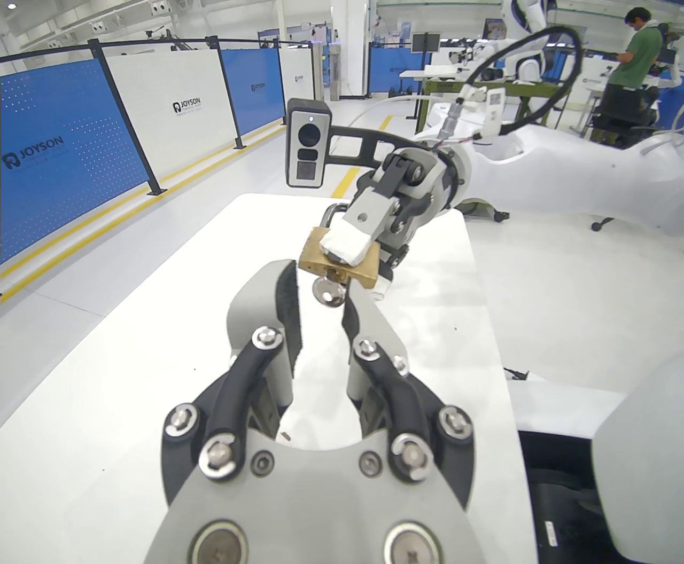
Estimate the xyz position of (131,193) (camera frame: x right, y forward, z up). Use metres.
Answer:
(-1.649, 2.118, 0.788)

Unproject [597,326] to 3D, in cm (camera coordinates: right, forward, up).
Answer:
(125.0, 108.2, -18.8)

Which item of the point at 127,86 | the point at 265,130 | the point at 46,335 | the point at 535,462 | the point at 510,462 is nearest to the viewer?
the point at 510,462

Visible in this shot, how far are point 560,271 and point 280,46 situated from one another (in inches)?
179.63

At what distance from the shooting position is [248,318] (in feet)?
0.308

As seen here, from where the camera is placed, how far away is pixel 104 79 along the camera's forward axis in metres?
1.667

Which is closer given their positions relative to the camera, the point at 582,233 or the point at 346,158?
the point at 346,158

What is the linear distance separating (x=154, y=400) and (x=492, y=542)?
37.5cm

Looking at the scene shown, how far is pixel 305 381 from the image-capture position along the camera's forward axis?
1.036ft

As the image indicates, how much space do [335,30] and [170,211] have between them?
15.216 feet

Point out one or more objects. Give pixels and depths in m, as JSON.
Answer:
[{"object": "brass padlock", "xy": [315, 255], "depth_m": 0.145}, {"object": "silver key", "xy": [329, 291], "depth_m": 0.137}]

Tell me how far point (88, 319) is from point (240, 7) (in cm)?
595.9

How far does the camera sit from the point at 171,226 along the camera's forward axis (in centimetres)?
187.3

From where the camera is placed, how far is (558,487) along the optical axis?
16.72 inches

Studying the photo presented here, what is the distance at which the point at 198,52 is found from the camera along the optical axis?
2350 mm

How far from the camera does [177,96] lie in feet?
7.429

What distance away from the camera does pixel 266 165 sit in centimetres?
277.4

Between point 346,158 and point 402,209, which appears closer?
point 402,209
